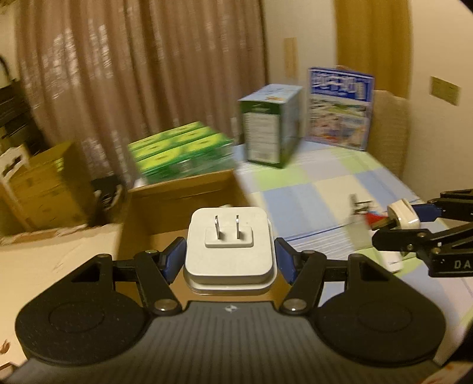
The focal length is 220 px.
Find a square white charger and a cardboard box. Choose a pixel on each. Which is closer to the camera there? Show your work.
Square white charger: at (222, 263), depth ≈ 13.1 cm
Cardboard box: at (270, 111), depth ≈ 55.9 cm
Depths: 13.1 < 55.9
Closer to the camera: square white charger
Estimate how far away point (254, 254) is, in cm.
13.4
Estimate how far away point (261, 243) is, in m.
0.139
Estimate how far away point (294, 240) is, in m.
0.431
